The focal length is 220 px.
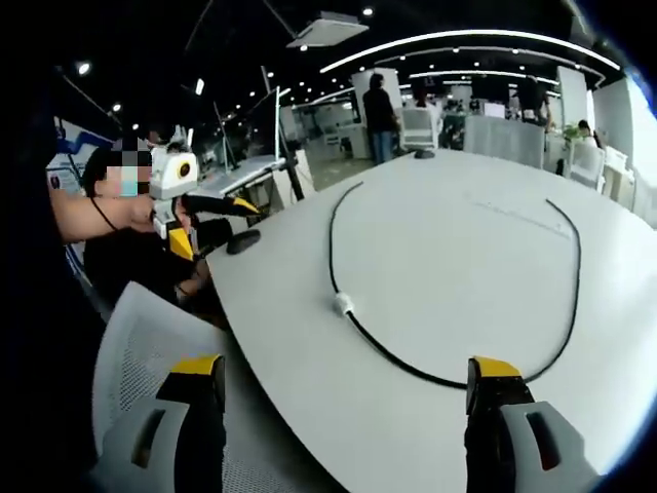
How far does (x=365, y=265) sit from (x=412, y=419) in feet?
0.796

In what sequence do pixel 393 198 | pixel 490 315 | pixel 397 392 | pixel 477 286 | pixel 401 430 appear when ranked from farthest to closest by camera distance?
pixel 393 198 > pixel 477 286 > pixel 490 315 > pixel 397 392 > pixel 401 430

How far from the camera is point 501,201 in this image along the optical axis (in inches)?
16.77

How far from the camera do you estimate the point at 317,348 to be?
249mm

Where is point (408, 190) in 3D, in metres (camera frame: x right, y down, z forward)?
(0.188, -0.175, 0.551)

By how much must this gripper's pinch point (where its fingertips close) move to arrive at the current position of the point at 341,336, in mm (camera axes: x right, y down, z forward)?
(-1, 39, 132)

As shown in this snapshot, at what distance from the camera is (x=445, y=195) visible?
0.495m

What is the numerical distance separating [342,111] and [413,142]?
246.5 cm

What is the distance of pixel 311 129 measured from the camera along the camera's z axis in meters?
4.209

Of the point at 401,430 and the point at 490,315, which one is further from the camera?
the point at 490,315

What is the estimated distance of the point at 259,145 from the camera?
689 millimetres

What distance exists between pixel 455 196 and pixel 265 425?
0.599 metres

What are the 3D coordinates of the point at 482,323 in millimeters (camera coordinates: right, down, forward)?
(180, 85, 219)

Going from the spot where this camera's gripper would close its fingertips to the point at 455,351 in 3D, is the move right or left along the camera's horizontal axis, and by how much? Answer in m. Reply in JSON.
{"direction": "right", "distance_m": 0.128}

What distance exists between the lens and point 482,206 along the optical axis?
16.65 inches

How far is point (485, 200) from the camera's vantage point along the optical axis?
1.454 feet

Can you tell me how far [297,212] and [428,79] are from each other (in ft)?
11.755

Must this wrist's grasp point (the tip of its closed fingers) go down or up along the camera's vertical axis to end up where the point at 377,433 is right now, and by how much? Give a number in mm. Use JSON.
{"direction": "down", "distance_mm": 110}

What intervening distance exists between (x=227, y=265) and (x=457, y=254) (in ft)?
1.517

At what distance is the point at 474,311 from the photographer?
23.5 centimetres

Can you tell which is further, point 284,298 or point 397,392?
point 284,298

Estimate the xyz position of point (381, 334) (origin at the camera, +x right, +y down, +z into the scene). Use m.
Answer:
(0.052, 0.096, 0.248)

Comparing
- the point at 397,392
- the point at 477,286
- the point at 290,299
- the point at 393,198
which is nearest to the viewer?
the point at 397,392

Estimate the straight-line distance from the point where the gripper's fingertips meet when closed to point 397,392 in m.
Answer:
0.115

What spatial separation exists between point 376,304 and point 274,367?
157mm

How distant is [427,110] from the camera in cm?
199.2

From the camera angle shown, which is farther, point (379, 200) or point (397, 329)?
point (379, 200)
